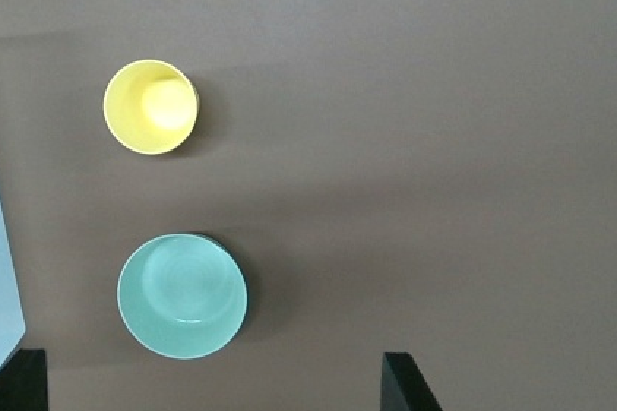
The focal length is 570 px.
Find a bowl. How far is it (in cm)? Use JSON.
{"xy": [182, 296], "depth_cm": 56.7}
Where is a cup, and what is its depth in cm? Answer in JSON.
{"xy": [151, 104], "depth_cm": 53.6}
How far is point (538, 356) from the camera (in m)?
0.56
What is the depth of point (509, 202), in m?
0.54
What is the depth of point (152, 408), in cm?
58.3
